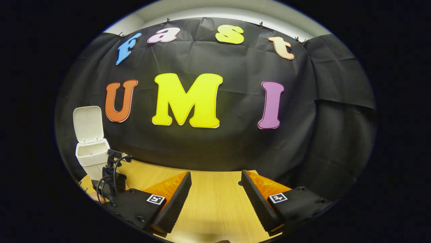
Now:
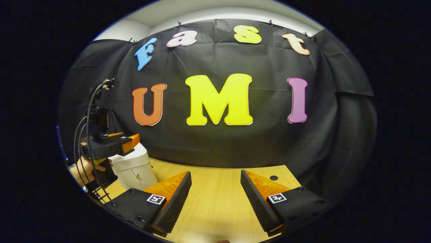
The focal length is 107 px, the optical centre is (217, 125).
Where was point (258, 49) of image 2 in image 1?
[237, 50]
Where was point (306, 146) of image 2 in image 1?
[278, 152]
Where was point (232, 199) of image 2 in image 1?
[195, 204]
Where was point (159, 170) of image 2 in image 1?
[127, 168]
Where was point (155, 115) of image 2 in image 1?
[124, 111]
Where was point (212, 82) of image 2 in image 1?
[181, 81]
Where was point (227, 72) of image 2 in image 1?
[199, 71]
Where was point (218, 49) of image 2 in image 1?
[194, 48]
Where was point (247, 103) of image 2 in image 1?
[215, 105]
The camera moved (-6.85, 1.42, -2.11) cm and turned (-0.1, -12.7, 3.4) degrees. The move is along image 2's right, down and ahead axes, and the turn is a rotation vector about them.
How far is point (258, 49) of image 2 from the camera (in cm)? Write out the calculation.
Match in image 1: (237, 50)
Lens distortion: too large to triangulate
Depth ~ 53.5 cm
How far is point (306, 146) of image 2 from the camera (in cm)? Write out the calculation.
Match in image 1: (278, 152)
Lens distortion: too large to triangulate
Depth ~ 61.5 cm
